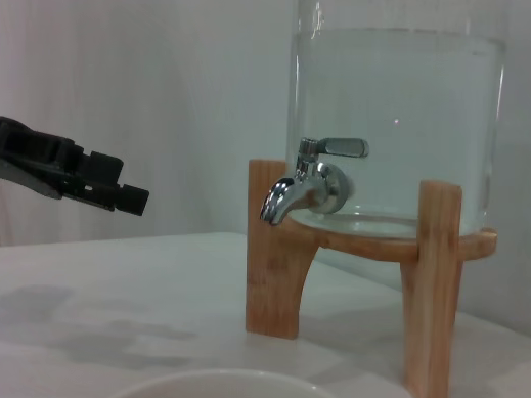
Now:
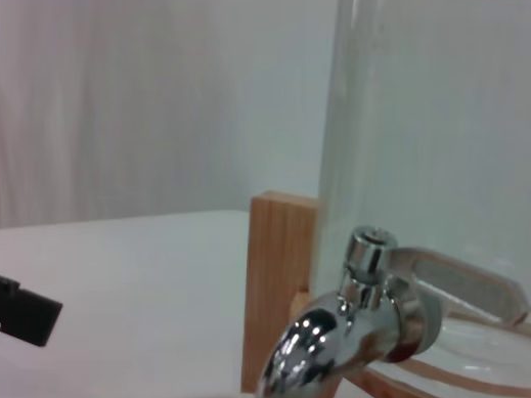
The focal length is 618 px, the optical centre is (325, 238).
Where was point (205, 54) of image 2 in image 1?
[205, 116]
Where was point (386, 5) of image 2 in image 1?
[312, 37]
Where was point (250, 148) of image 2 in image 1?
[241, 181]
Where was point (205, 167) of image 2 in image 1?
[206, 202]
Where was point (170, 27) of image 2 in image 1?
[177, 98]
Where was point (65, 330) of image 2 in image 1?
[118, 286]
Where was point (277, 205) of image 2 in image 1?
[263, 160]
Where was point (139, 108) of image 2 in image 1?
[151, 165]
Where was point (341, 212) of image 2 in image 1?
[296, 144]
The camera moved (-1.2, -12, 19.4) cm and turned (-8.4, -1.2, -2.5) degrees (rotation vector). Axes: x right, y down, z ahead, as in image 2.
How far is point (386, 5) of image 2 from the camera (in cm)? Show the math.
Match in image 1: (312, 37)
Lens distortion: small
Corrected for the turn = (312, 37) rotated by (8.4, 1.2, 2.5) degrees = (336, -69)
Disparity in y = -69 - 5 = -74 px
Pixels from centre = -69 - 238 = -307 px
Depth = (focal length * move down - pixels from centre * move ahead) / disparity = (618 * (-12) - (-307) * 19.4) / (-74) = (-7416 - (-5955.8)) / (-74) = -1460.2 / (-74) = 19.7 cm
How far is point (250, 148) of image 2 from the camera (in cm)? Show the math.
Match in image 1: (241, 181)
Lens distortion: small
Corrected for the turn = (241, 181) rotated by (8.4, 1.2, 2.5) degrees = (257, 85)
Disparity in y = 85 - 148 = -63 px
Pixels from centre = 85 - 238 = -153 px
Depth = (focal length * move down - pixels from centre * move ahead) / disparity = (618 * (-12) - (-153) * 19.4) / (-63) = (-7416 - (-2968.2)) / (-63) = -4447.8 / (-63) = 70.6 cm
